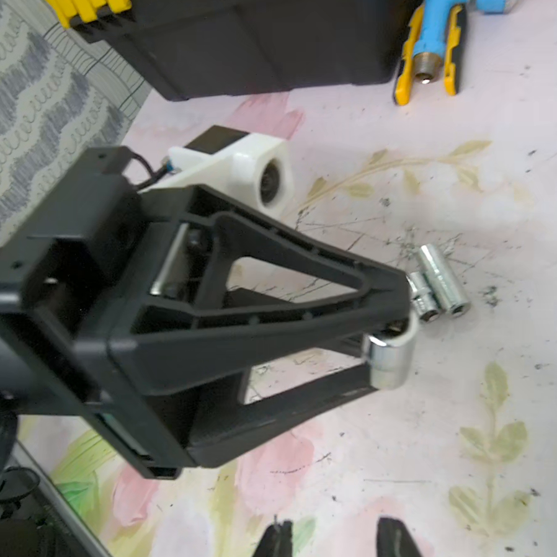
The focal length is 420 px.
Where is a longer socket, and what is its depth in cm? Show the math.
Position in the image: (453, 301)
Endpoints: (425, 244), (460, 314)
Span in pixels = sqrt((460 - 425)**2 + (314 - 244)**2) = 78 px
Real span ~ 4.9 cm
Distance = focal length * real span / span in pixels = 420 * 4.9 / 78 = 26.4 cm
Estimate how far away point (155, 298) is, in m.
0.112
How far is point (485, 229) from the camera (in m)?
0.279
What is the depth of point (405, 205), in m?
0.315
